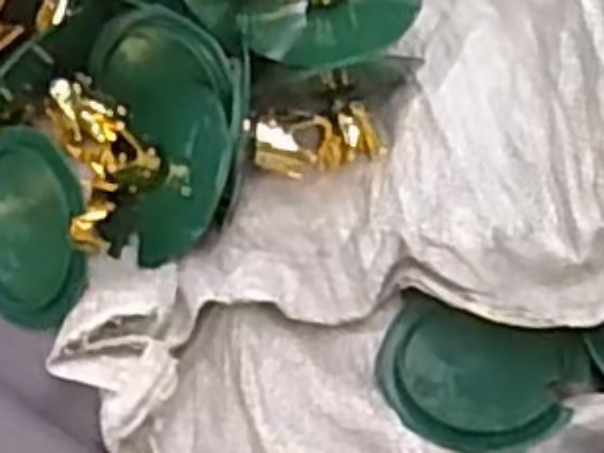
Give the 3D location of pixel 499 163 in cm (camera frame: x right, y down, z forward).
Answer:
(7.9, -2.6, 47.2)

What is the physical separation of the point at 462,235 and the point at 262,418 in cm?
10.3

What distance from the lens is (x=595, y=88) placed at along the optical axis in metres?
0.459

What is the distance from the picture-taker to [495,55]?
1.671 feet

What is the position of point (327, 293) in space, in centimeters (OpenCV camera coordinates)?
(1.0, 2.6, 46.4)

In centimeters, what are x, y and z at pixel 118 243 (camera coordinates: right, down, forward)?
(-7.2, 0.7, 46.2)

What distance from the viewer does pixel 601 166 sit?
1.462ft

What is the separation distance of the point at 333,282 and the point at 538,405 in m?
0.091

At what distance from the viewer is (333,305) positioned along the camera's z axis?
460mm

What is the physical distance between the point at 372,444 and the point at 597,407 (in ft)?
0.277

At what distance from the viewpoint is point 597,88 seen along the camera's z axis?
45.8cm

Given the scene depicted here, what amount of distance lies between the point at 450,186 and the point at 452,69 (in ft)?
0.210

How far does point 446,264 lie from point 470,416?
2.27 inches

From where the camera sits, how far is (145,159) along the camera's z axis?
44.6 cm

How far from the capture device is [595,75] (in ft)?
1.509

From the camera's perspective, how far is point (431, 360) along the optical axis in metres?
0.457

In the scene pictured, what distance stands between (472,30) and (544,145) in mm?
75

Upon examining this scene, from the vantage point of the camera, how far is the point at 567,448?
0.435 meters
